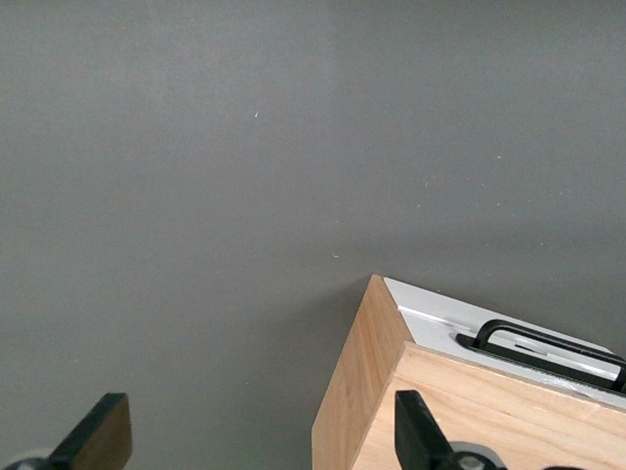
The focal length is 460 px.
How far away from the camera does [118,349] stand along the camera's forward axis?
0.63 meters

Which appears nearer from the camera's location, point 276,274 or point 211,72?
point 211,72

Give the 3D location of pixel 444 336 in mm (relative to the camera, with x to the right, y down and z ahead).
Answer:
(132, 103, 462)

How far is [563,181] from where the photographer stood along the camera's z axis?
0.59 meters

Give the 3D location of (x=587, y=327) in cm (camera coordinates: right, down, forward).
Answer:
(37.6, 12.7, 63.2)

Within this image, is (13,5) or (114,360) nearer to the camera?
(13,5)

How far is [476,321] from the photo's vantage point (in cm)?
54.0

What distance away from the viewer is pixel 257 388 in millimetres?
646

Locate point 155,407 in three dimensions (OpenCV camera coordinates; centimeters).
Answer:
(-23.2, 25.4, 65.1)

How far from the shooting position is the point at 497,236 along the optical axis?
602 mm

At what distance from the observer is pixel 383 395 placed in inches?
16.43

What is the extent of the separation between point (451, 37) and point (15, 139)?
0.55m

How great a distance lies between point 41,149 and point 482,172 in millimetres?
560

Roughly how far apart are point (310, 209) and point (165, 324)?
25.9 cm

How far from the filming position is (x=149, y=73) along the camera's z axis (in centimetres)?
54.9

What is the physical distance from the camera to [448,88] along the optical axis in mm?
560

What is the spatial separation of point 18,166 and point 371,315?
1.602 ft

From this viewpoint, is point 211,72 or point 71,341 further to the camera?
point 71,341

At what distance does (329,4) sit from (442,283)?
0.38 meters

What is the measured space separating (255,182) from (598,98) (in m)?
0.43

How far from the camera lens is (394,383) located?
41.2cm
